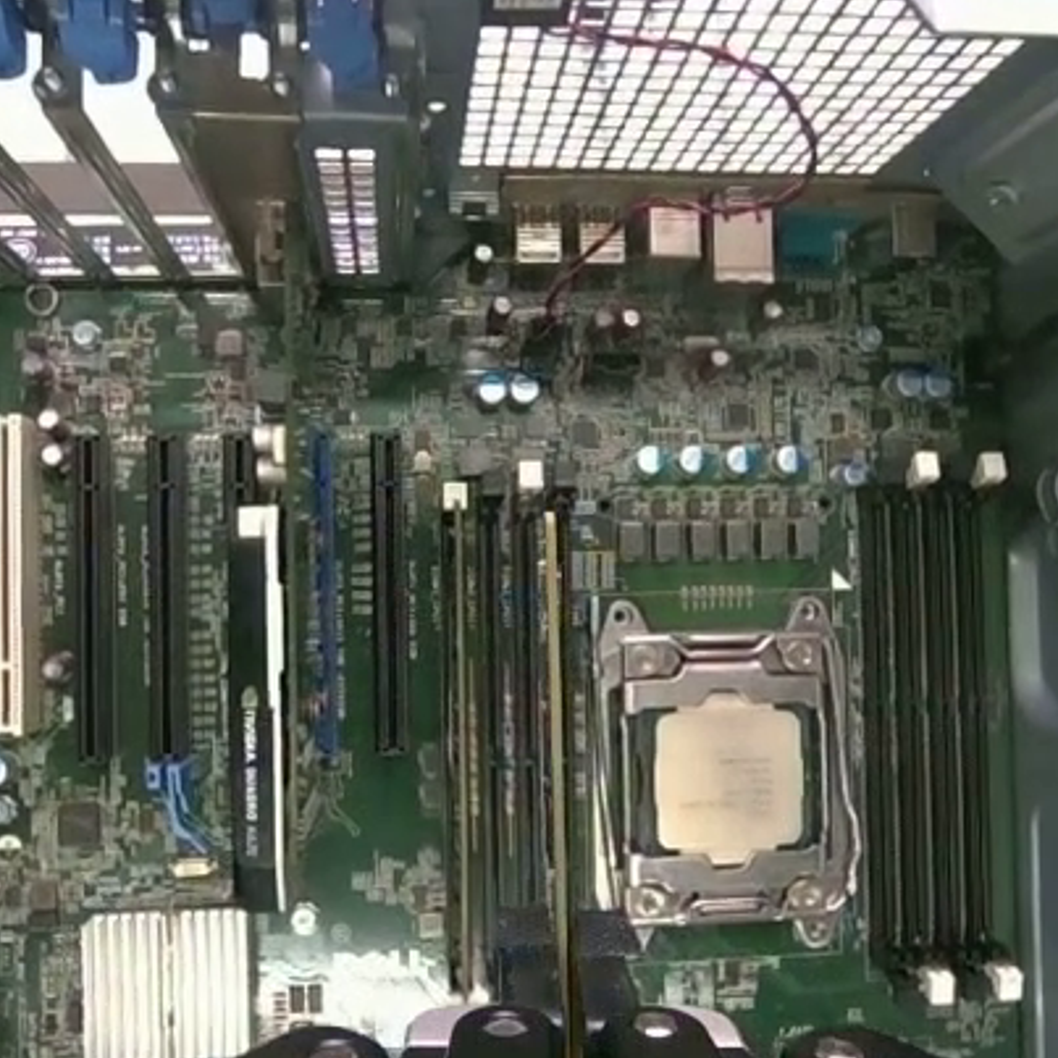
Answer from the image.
Can you estimate how wide the CPU socket actually is? 7.5 cm
